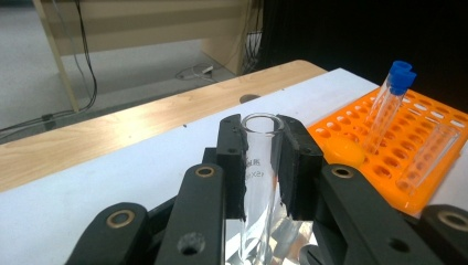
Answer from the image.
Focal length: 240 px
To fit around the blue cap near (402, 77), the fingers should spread 1.8 centimetres.
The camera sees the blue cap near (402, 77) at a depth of 21.1 centimetres.
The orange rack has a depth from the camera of 32.2 centimetres.
